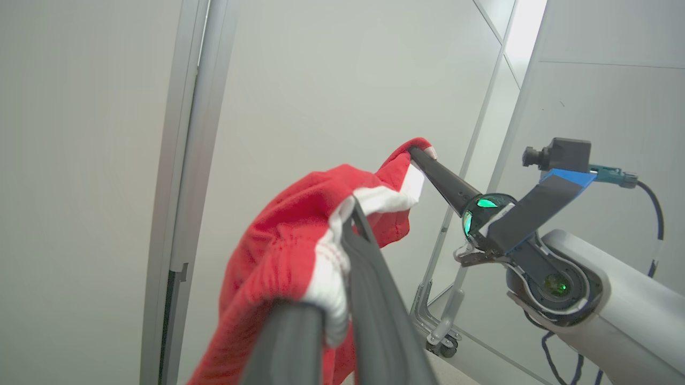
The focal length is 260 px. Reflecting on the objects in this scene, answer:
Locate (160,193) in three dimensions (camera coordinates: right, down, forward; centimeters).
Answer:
(-24.2, 0.9, 34.2)

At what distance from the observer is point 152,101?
309 millimetres

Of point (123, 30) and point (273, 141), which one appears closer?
point (123, 30)

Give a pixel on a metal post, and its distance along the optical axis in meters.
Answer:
[181,160], 0.349 meters

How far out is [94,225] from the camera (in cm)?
30.2

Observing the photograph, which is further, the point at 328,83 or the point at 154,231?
the point at 328,83

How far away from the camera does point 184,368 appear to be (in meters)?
0.447

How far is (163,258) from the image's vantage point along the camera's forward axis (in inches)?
14.52

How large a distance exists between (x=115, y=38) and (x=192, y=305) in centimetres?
38.9

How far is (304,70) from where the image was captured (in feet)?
1.416

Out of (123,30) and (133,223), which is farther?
(133,223)

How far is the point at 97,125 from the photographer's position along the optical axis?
279mm

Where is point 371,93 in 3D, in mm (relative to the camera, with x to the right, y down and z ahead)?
(62, -201, 567)

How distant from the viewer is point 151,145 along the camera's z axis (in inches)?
12.61

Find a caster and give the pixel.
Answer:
(443, 348)

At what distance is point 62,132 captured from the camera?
0.261 meters

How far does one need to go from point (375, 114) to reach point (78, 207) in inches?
20.83

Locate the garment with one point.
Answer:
(289, 240)

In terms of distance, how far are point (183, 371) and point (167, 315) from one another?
0.440ft

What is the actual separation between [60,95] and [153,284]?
264 mm
